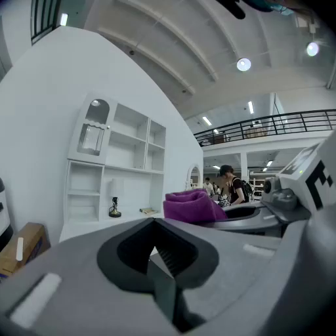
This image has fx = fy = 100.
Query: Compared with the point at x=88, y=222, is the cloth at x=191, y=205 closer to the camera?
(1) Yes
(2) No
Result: (1)
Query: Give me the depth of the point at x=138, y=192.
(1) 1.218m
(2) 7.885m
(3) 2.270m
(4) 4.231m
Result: (1)
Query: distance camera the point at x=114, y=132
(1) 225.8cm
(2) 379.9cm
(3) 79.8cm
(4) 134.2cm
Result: (3)
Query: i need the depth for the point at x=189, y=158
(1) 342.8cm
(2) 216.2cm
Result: (2)
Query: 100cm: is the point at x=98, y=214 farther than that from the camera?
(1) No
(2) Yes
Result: (1)
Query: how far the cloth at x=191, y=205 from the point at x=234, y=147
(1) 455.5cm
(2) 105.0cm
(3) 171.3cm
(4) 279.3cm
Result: (1)
